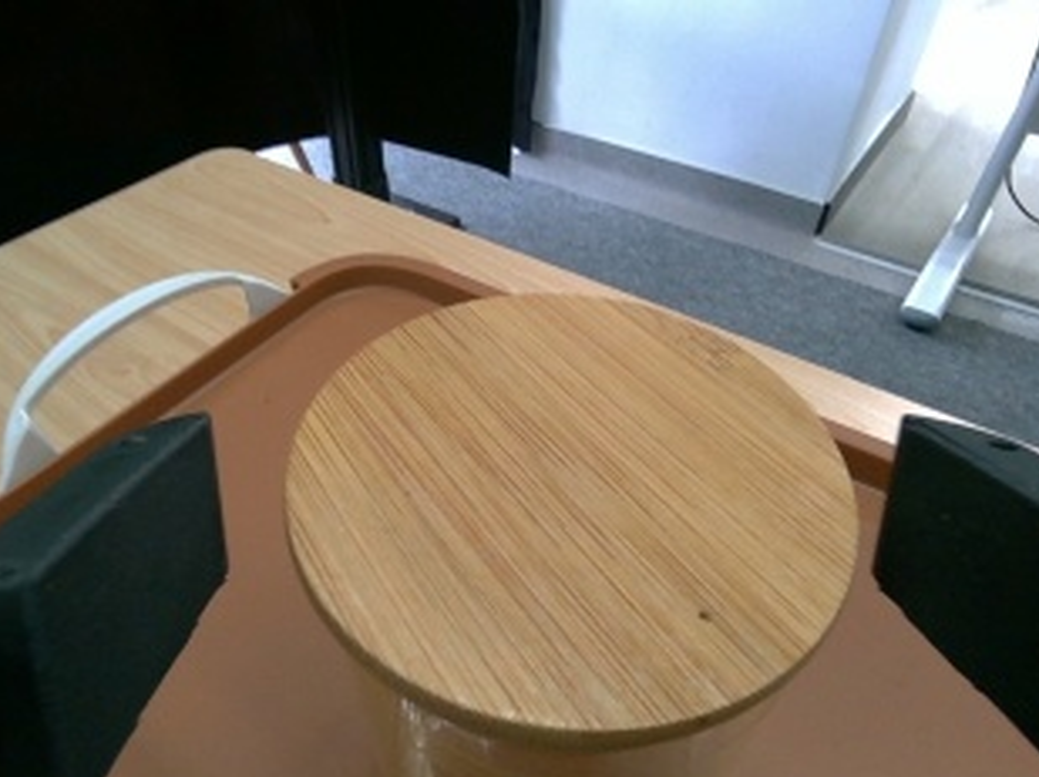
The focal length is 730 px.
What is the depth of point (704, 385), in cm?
9.7
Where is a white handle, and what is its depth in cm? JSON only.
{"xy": [31, 452], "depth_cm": 18.3}
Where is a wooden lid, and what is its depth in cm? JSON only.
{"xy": [569, 496], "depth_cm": 8.3}
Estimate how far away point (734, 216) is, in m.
1.718
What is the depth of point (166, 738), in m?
0.146
